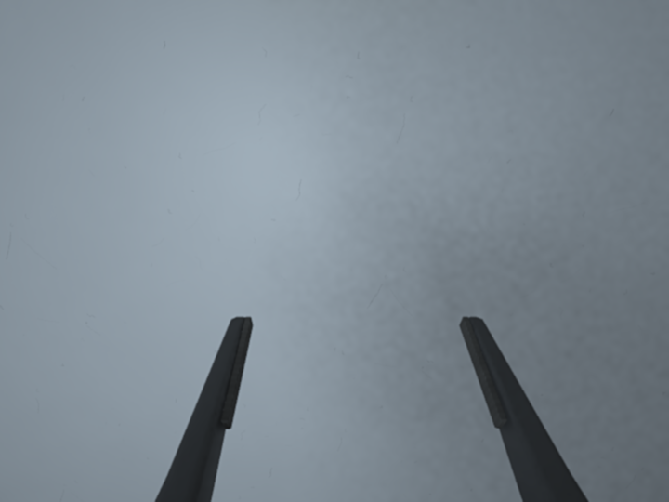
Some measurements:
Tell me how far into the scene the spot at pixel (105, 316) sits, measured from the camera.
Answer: Somewhere near 0.239m.
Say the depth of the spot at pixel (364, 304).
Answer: Its depth is about 0.230m.
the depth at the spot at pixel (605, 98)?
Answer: About 0.182m.
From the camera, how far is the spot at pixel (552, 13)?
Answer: 0.169m, roughly.
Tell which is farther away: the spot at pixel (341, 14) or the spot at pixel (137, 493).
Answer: The spot at pixel (137, 493).
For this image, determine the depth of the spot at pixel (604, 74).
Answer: 0.178m or so.
